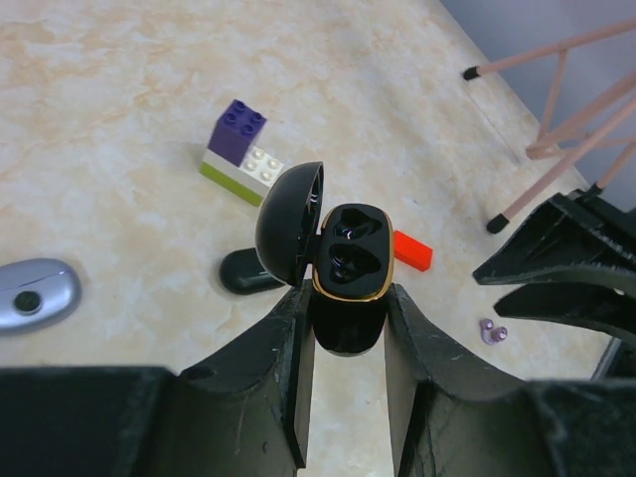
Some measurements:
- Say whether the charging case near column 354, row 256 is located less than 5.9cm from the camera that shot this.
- No
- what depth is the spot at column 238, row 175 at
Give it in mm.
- 393mm
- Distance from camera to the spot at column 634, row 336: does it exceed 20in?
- No
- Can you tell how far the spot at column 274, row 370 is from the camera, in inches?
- 3.0in
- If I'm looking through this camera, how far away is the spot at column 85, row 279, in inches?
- 13.1in
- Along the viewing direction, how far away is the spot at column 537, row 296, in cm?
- 32.5cm
